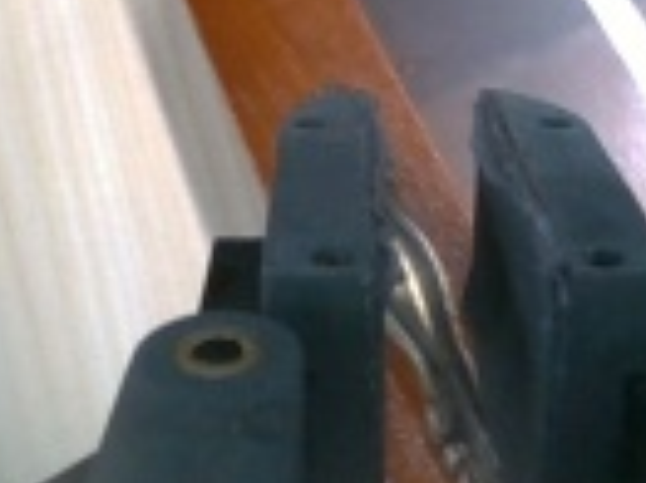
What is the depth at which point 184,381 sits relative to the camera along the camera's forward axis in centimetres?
6.8

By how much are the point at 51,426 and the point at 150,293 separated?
3.0 cm

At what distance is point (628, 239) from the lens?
8.1 centimetres

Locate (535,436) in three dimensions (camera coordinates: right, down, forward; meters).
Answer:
(0.016, 0.015, 0.084)

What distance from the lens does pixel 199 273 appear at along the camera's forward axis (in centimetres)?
20.6

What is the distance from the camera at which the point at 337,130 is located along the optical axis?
0.101 meters

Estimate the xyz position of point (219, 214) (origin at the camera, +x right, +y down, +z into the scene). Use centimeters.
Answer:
(-2.0, -0.6, 21.0)

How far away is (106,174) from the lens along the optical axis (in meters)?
0.220

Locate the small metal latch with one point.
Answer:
(431, 312)

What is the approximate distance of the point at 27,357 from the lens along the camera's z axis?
0.682ft

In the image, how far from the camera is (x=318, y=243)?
3.23 inches

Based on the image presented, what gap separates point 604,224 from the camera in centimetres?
8.3
